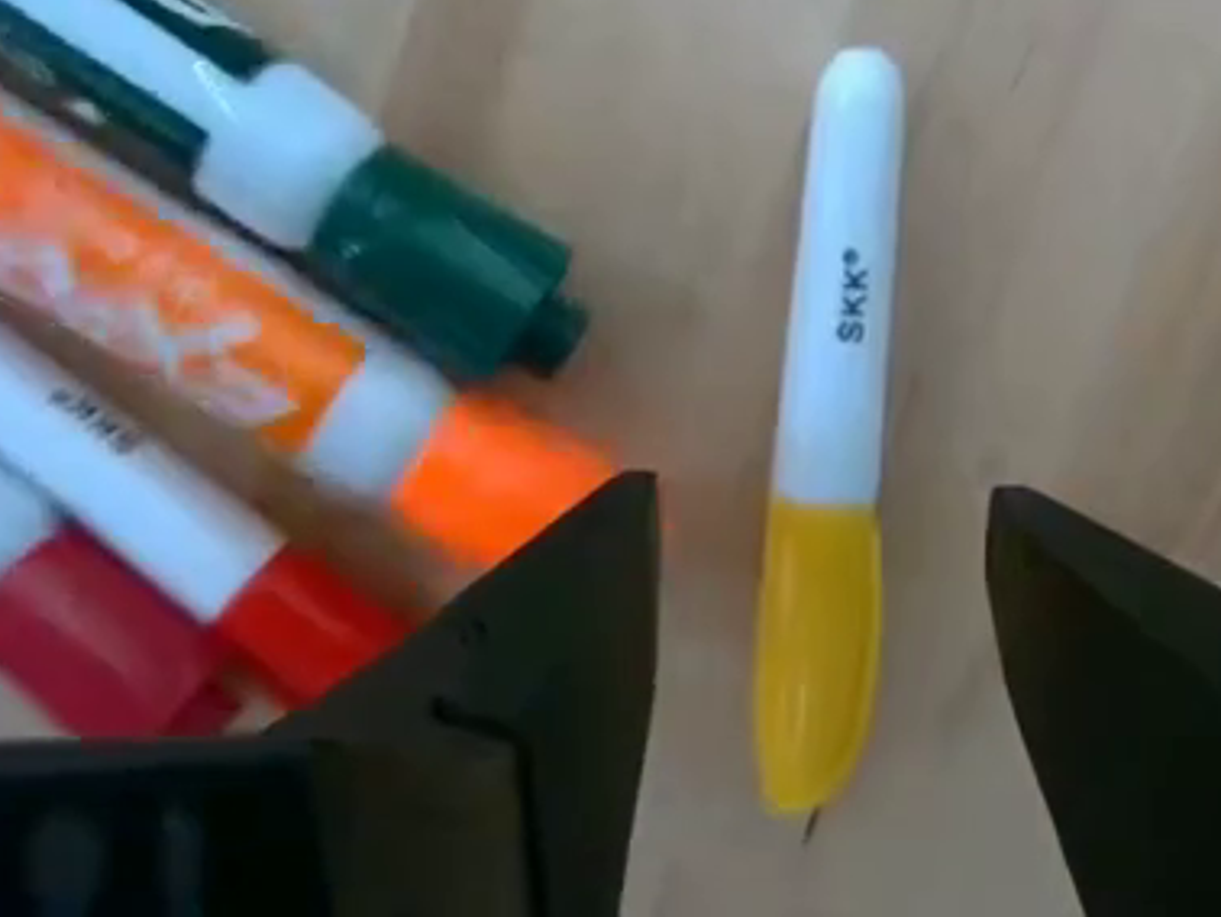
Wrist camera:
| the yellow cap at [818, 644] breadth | 1.4 centimeters |
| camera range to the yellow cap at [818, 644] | 12.3 centimeters |
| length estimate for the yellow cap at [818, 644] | 3.8 centimeters |
